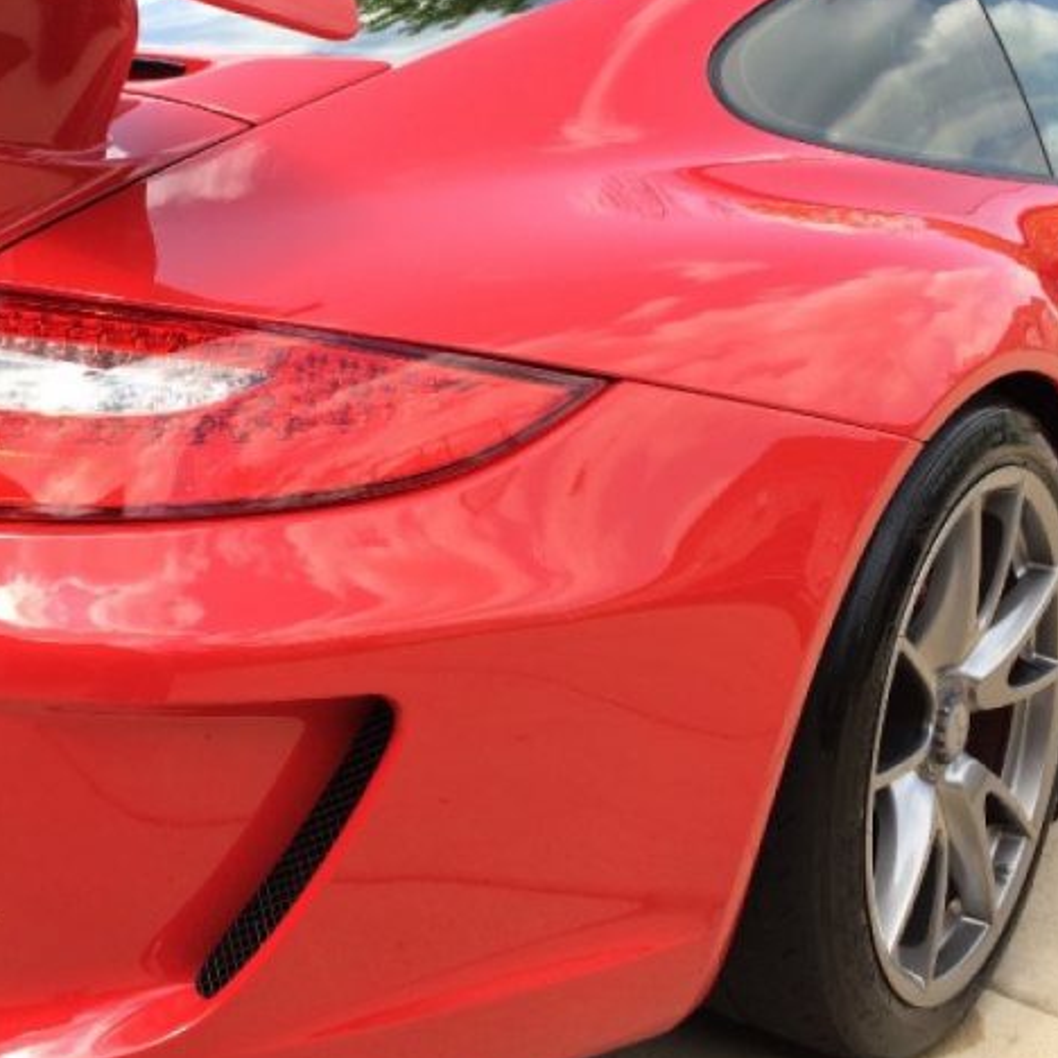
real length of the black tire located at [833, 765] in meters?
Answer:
around 0.61 m
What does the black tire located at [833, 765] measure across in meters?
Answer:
around 0.25 m
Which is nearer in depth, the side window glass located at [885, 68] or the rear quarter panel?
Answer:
the rear quarter panel
